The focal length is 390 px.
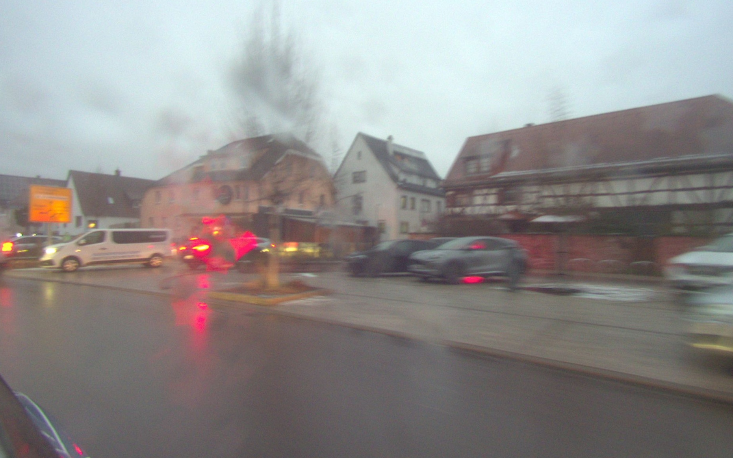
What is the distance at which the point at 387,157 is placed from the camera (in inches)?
1858

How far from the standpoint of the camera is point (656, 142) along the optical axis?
24.6m

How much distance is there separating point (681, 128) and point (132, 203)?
5460 cm

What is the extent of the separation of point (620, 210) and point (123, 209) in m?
51.6

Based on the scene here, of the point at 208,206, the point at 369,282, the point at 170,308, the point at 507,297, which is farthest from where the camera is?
the point at 208,206

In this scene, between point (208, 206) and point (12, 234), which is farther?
point (208, 206)

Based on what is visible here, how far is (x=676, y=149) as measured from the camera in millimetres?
23401

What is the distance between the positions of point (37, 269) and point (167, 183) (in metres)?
24.6

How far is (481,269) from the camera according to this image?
12690 mm

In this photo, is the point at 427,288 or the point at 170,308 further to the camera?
the point at 170,308

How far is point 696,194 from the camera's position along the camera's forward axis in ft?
72.3

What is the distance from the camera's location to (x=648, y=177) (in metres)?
23.5

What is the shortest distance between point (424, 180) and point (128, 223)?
3688cm

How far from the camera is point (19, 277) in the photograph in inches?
631

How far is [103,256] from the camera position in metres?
18.3

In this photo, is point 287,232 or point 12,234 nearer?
point 12,234

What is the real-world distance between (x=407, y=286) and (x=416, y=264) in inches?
35.5

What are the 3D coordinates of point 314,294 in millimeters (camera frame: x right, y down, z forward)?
(-1330, 1622, 9970)

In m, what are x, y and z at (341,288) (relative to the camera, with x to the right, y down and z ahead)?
(-0.74, 1.74, 11.84)

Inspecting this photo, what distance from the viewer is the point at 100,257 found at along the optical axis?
18164 millimetres

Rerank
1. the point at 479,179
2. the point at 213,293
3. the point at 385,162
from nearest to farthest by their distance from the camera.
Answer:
the point at 213,293 < the point at 479,179 < the point at 385,162

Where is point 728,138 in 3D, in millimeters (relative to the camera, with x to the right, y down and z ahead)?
(20178, -4884, 22179)

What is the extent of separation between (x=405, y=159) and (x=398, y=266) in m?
39.7
